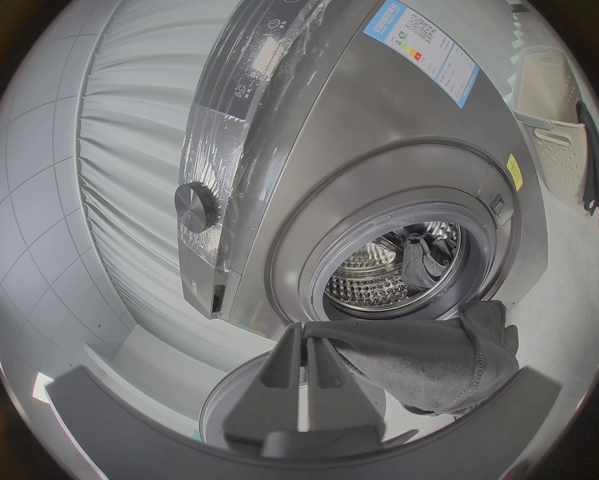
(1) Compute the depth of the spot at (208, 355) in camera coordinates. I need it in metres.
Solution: 2.165
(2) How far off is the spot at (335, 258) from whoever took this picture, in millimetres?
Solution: 196
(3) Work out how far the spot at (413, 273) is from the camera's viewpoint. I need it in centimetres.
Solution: 36.6
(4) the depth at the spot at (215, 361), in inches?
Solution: 88.4
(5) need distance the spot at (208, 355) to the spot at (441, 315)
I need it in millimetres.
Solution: 3218
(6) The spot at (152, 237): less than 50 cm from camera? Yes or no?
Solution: no
